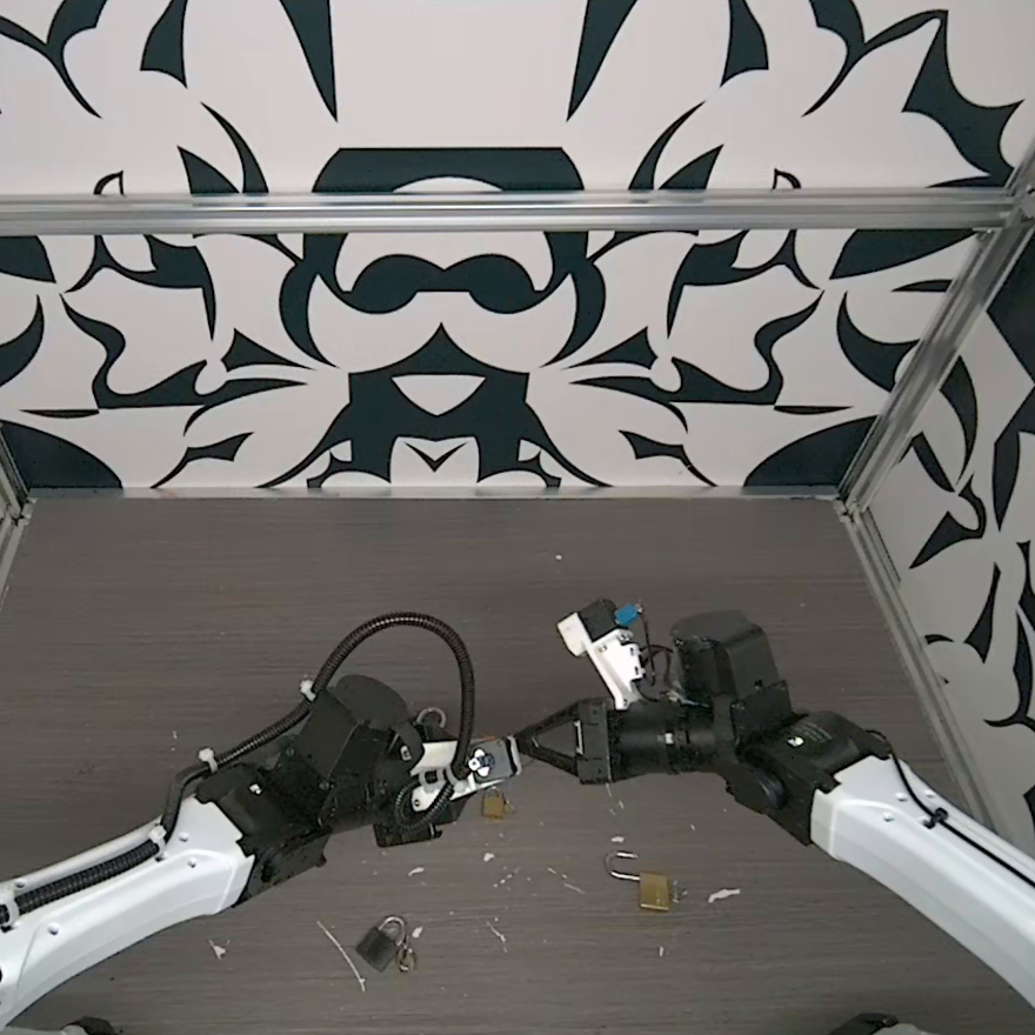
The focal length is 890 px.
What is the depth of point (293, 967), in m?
0.84
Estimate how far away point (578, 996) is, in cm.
83.2
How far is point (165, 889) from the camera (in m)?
0.53
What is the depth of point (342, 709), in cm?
61.6
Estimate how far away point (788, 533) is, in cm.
125.8
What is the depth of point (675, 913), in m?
0.88
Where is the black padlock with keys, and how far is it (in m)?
(387, 946), 0.850 m
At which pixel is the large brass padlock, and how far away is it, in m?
(654, 889), 0.882 m
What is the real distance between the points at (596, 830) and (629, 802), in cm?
5.2
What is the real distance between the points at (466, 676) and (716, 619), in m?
0.19
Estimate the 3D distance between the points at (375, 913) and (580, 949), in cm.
20.0
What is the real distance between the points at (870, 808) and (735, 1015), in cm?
37.8
